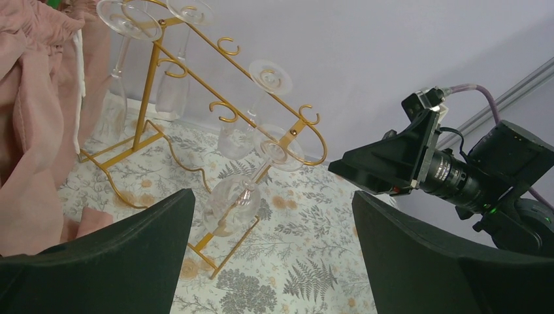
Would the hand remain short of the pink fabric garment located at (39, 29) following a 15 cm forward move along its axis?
no
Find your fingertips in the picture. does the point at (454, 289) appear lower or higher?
In the picture, the point at (454, 289) appears lower than the fingertips.
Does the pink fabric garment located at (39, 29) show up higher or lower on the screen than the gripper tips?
In the shot, the pink fabric garment located at (39, 29) appears higher than the gripper tips.
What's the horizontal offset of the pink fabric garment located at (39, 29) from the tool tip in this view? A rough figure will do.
About 17 cm to the left, I think.
